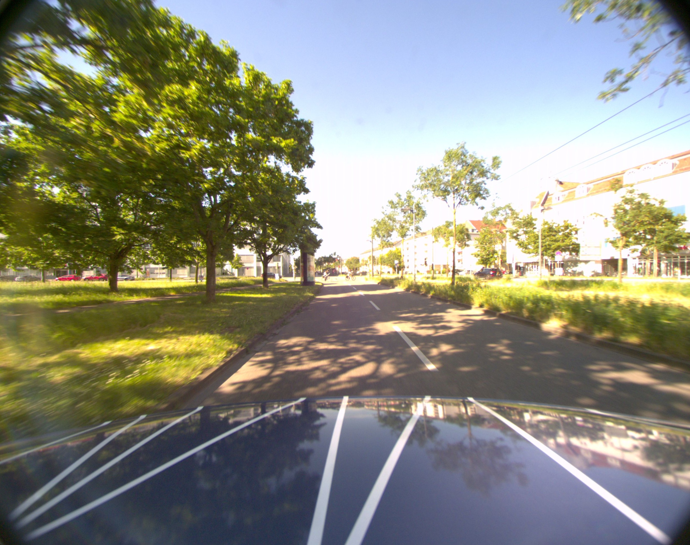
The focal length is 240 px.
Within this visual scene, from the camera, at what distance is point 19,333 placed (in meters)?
4.63

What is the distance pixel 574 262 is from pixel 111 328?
60413mm

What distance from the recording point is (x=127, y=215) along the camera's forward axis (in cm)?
1733

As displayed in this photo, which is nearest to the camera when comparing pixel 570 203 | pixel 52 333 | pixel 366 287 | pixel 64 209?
pixel 52 333

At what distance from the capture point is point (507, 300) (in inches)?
293

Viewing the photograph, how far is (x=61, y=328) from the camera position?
532cm

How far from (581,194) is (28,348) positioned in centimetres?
6283

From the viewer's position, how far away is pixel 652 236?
989 inches

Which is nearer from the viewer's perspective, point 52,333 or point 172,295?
point 52,333

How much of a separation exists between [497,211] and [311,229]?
17.3 m

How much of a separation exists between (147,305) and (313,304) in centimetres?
748

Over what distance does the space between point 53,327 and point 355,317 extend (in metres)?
7.51

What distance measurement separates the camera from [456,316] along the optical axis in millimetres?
8442

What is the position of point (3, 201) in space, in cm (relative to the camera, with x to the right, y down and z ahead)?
(-1122, -240, 793)

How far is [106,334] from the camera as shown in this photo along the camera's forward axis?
5.35 metres

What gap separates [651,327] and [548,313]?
7.05 feet

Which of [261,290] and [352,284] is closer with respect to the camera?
[261,290]

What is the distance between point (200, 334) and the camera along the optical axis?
607 centimetres

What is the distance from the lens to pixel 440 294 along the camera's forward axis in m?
12.0

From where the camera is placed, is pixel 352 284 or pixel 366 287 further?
pixel 352 284

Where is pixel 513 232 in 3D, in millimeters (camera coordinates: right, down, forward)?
(14765, -3753, 21440)

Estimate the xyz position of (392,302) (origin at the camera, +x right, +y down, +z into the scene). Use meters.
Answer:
(2.39, 1.41, 12.52)

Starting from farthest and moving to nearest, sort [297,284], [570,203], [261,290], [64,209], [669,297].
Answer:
[570,203] > [297,284] > [261,290] > [669,297] > [64,209]
